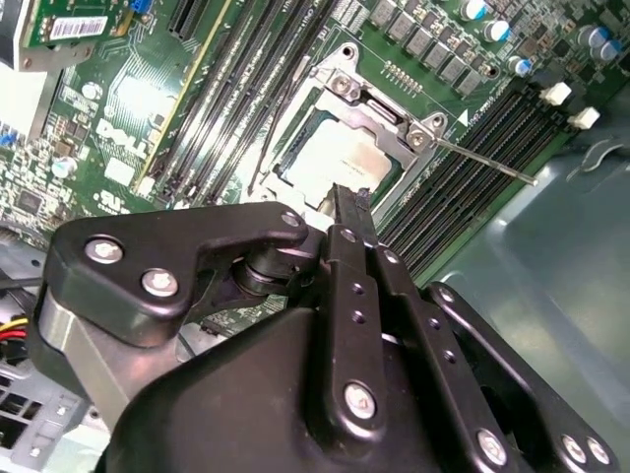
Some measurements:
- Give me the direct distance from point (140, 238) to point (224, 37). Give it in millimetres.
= 125
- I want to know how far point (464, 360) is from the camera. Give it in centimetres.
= 8.6
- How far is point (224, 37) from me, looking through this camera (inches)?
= 6.6
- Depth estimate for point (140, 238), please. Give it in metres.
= 0.077
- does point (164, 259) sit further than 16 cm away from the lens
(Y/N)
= N.
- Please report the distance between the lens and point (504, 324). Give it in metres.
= 0.180
